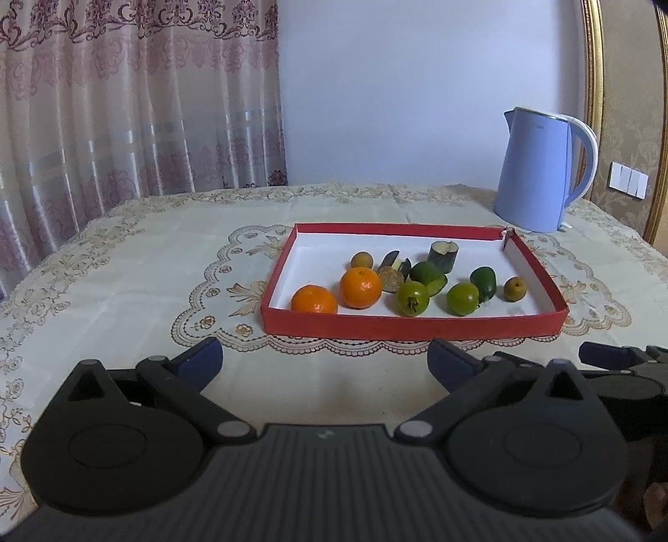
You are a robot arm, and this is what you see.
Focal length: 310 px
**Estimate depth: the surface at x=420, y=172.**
1146mm

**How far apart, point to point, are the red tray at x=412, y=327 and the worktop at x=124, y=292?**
347mm

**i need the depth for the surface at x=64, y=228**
606mm

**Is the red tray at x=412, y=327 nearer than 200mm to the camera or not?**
No

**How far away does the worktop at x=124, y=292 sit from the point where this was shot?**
344mm

